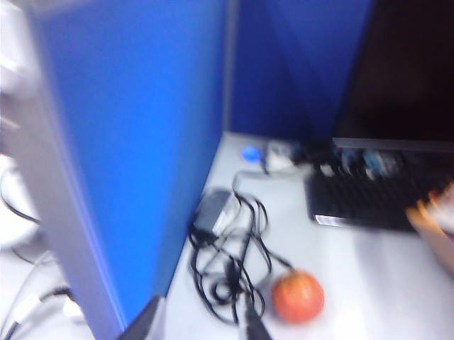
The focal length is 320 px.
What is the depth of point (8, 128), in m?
0.186
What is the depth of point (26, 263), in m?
0.535
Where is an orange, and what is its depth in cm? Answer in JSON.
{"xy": [299, 297], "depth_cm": 43.9}
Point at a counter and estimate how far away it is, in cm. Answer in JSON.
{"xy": [368, 270], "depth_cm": 55.8}
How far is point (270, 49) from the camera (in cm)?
72.5
